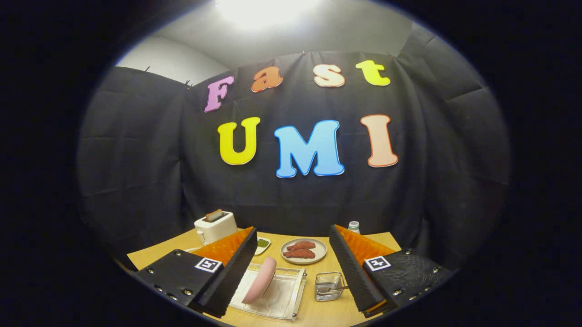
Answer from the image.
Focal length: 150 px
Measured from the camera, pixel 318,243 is 59.6 cm away.
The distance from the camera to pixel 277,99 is 78.8 cm.
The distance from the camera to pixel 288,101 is 77.3 cm.
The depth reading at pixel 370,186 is 66.1 cm.
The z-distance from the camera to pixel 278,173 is 78.5 cm.
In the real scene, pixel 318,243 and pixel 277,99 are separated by 90.8 cm, point to point.
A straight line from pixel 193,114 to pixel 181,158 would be 42.3 cm long.
